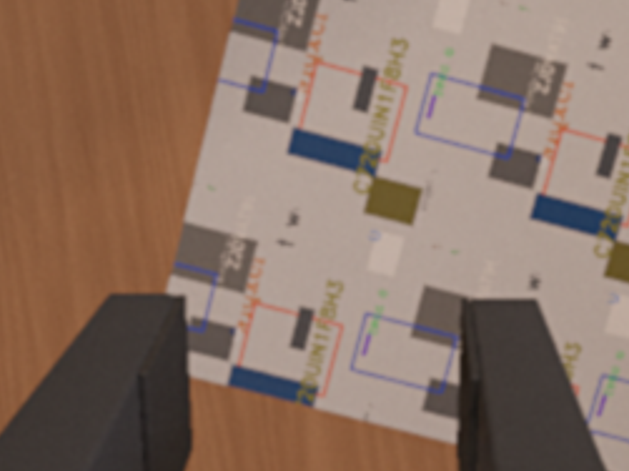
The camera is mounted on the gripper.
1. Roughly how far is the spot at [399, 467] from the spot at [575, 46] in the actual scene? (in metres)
0.153 m
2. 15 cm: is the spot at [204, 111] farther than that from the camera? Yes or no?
Yes
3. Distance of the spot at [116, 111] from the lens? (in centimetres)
37.1 cm
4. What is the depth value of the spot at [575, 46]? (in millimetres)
355 mm
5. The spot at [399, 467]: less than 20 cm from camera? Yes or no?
No
